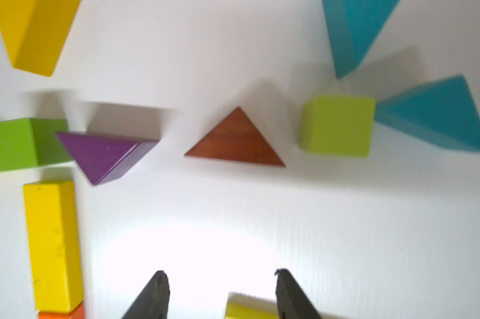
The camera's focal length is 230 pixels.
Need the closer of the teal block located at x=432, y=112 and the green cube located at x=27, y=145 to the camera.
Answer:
the teal block
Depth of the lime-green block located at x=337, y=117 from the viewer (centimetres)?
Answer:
about 12.7 cm
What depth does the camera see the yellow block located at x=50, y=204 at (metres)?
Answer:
about 0.166 m
